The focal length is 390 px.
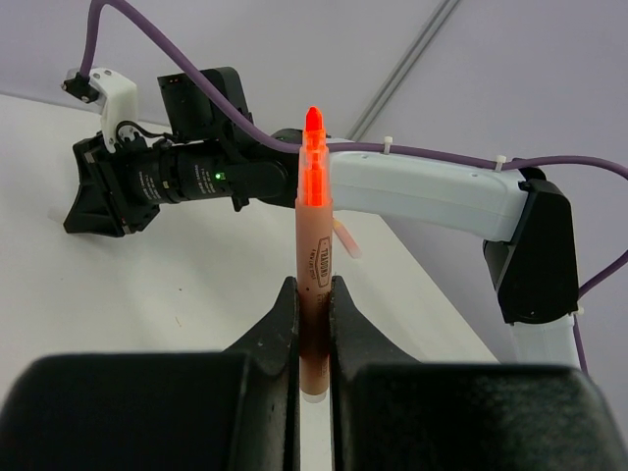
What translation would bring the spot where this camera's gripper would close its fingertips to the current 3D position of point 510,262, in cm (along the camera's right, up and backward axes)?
(16.0, -0.2, -16.8)

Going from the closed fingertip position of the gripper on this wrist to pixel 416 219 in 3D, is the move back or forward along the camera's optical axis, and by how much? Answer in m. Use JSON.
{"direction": "forward", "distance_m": 0.191}

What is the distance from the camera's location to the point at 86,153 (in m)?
0.352

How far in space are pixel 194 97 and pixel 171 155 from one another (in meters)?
0.065

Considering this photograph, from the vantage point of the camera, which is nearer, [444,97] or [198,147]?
[198,147]

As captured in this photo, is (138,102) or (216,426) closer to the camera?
(216,426)

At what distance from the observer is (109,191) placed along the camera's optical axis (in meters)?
0.376

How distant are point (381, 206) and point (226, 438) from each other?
0.314 m

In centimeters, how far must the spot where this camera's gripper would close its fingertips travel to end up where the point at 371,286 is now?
55.2

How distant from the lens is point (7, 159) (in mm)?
451

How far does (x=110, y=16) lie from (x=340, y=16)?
1.359ft

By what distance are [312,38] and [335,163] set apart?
1.753 feet

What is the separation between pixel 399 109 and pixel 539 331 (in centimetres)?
74.2

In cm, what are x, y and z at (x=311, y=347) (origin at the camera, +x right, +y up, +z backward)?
(-0.3, -3.6, -12.5)

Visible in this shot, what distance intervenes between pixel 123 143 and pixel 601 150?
76.4cm

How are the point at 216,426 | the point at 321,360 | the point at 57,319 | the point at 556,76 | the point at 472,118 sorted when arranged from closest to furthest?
the point at 216,426, the point at 321,360, the point at 57,319, the point at 556,76, the point at 472,118

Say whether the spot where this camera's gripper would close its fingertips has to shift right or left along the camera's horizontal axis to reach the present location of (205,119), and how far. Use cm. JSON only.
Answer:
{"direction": "left", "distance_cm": 9.8}

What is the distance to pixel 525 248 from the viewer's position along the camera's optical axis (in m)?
0.311

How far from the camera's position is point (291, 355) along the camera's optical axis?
91mm

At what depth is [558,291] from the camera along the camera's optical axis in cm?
31.8

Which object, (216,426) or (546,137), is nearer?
(216,426)

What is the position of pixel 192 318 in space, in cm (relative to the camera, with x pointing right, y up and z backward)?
(-14.4, -9.2, -43.7)

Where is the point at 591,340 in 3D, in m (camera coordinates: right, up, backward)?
(0.501, -0.191, -0.700)

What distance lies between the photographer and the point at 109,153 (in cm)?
36.3

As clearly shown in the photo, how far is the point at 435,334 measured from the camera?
693 mm

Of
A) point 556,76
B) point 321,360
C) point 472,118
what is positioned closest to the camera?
point 321,360

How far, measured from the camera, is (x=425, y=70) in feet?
2.985
